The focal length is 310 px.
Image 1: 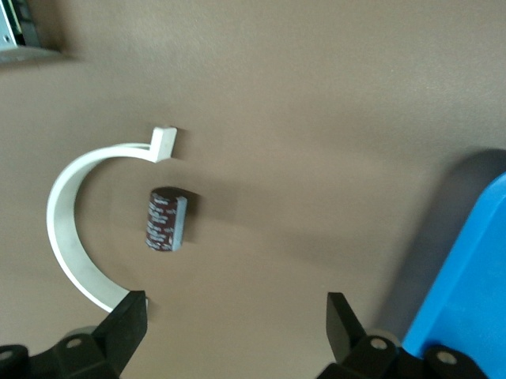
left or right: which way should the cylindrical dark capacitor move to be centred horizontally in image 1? right
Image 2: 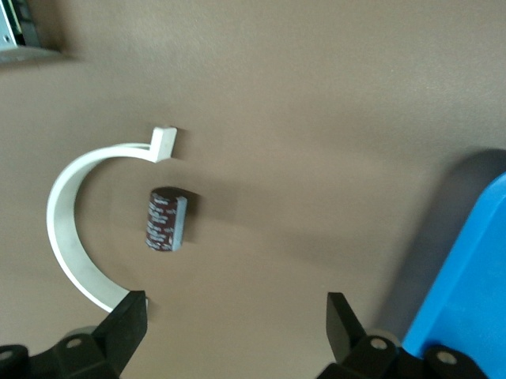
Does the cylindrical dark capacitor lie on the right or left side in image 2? left
